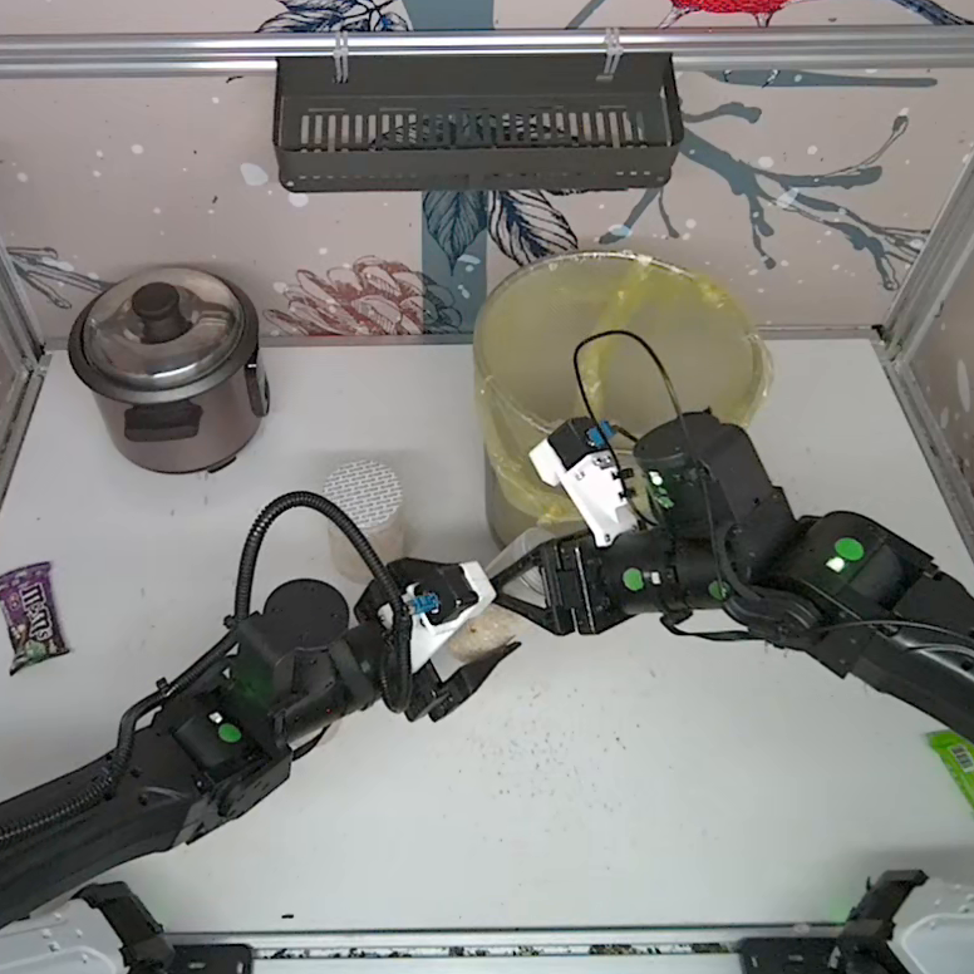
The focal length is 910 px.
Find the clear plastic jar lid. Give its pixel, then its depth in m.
(713, 724), 0.899 m
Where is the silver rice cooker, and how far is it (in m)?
(168, 355), 0.982 m
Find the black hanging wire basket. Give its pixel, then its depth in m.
(344, 126), 0.956 m
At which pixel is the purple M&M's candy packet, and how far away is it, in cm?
(26, 595), 97.7 cm
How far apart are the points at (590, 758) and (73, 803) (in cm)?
52.6
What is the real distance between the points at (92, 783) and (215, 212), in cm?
77.0
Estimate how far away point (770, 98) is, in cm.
101.4
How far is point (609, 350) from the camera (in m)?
0.983
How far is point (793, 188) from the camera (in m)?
1.113
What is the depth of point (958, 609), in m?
0.492
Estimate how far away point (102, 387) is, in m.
0.974
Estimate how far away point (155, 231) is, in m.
1.153
